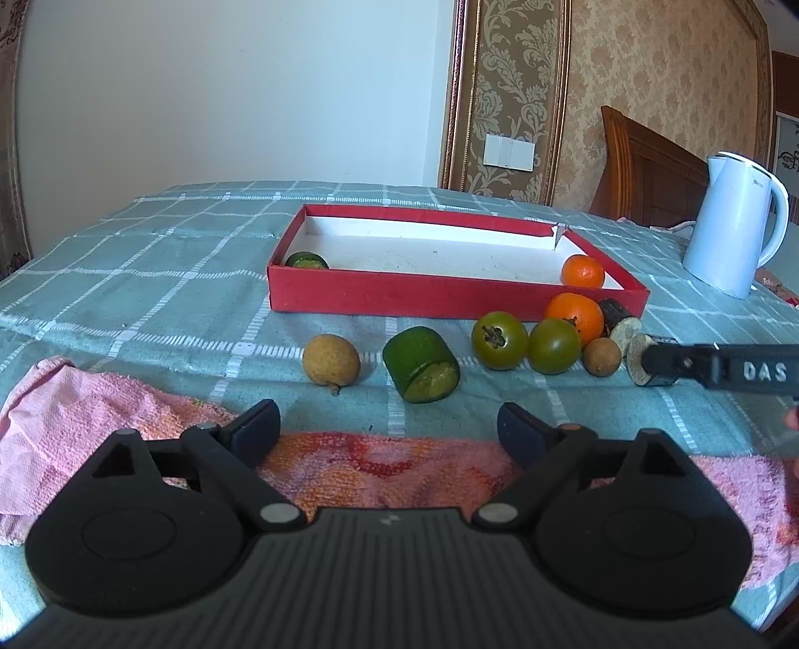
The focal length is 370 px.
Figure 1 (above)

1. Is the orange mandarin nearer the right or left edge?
right
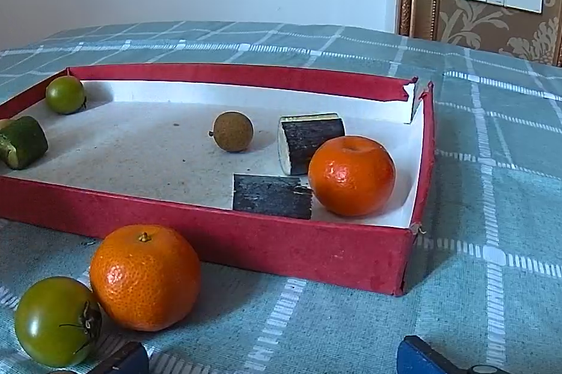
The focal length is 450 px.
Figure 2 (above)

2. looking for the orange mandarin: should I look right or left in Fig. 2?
left
